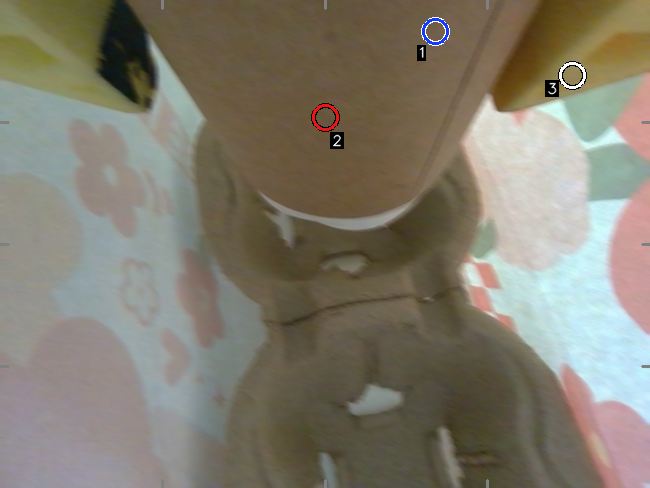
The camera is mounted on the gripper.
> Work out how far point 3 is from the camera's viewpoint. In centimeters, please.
7.2 cm.
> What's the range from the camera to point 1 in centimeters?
5.8 cm.
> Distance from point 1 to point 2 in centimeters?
2.5 cm.
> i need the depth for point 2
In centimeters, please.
7.5 cm.
